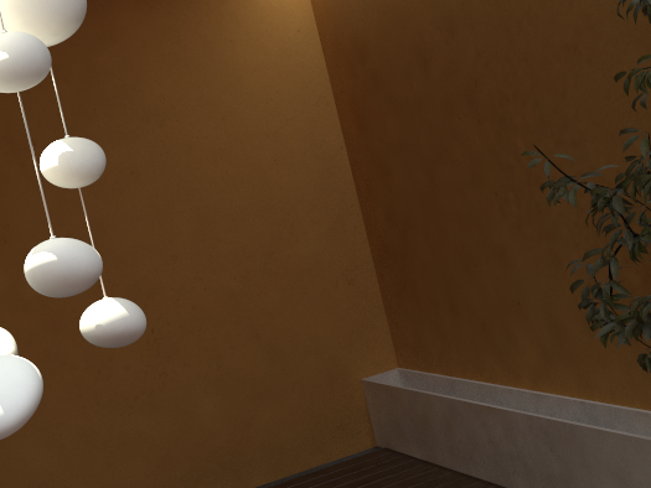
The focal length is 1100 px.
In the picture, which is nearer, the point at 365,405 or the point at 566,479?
the point at 566,479

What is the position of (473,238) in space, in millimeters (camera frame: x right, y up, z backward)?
(718, 30, -5453)

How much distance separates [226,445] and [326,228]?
136 centimetres

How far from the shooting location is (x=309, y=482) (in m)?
6.05

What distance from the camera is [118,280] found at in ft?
19.6

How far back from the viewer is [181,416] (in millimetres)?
6082

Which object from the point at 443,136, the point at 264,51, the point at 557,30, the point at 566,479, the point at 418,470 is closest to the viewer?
the point at 557,30

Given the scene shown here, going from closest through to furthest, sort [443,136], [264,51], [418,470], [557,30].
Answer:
[557,30]
[443,136]
[418,470]
[264,51]

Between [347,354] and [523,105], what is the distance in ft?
7.29

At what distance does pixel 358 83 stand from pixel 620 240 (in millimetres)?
2709

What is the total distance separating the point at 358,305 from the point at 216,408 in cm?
104

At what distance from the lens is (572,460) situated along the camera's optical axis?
15.4 ft

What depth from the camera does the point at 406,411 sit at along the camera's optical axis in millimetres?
6051

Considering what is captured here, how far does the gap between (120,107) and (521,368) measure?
2.54 m

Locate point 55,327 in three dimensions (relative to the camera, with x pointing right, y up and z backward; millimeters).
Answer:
(-1443, -447, -5823)

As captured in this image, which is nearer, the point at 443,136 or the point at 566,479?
the point at 566,479

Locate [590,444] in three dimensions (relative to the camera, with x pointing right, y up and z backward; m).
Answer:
(1.05, -0.80, -4.53)

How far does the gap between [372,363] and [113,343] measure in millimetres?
5333

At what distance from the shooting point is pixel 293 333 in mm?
6352

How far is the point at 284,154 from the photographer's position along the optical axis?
6.36 meters

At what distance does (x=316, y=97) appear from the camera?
6450 millimetres

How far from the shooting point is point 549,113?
182 inches

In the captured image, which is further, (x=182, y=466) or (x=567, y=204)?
(x=182, y=466)
